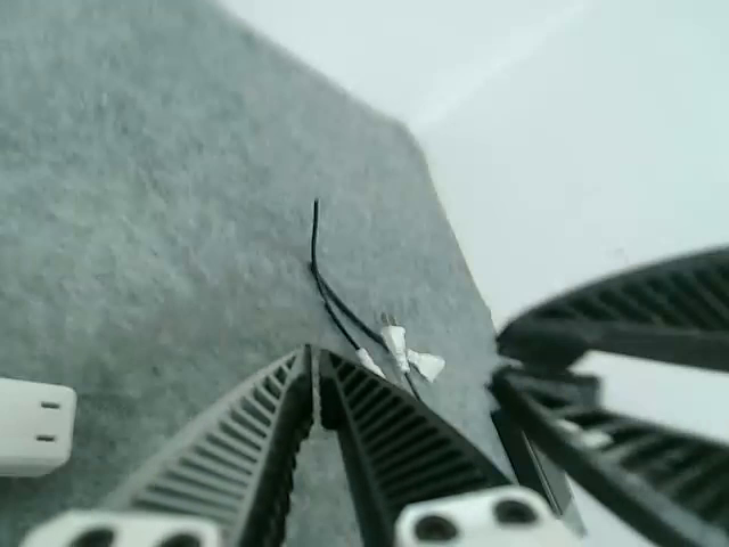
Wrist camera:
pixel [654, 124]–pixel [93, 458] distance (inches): 25.3
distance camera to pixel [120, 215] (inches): 11.1
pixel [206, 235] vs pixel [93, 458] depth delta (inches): 4.7
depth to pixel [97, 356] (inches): 9.1
